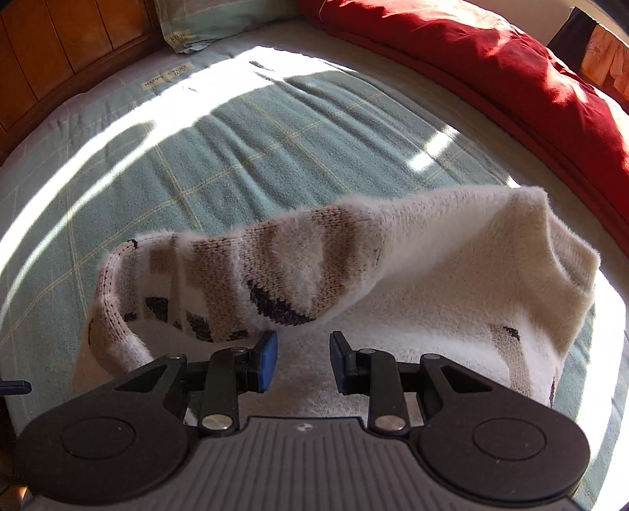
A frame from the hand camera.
[request] Need depth of the spot at pixel <357, 33> from the camera. [mm] Tell me briefly.
[reply] Somewhere near 488 mm.
[request] How far does the spot at pixel <315, 18> lie from the point of view of this shot, in mm? Tell me briefly.
[reply] About 545 mm from the camera.
[request] Tell me the distance from the viewpoint to the spot at pixel <226, 108>. [mm] Answer in a sentence.
[reply] Its depth is about 376 mm.
[request] Estimate the distance from the camera to the spot at pixel <377, 173>. [mm] Answer in a sentence.
[reply] The spot at pixel <377, 173> sits about 310 mm away.
[request] What is the Euclidean distance between the spot at pixel <357, 33> and the spot at pixel <226, 108>, in mm? Answer in a sentence.
[reply] That's roughly 389 mm.
[request] The spot at pixel <293, 168> is how far from the camera, in mm? Tell me briefly.
[reply] 311 mm.
[request] Which sits in front relative to the camera, the spot at pixel <129, 179> or the spot at pixel <182, 379>? Tell me briefly.
[reply] Going with the spot at pixel <182, 379>.
[request] Could you tell me how far apart the spot at pixel <182, 379> and the spot at pixel <129, 179> really are, in mm? Tell me briefly.
[reply] Roughly 330 mm.
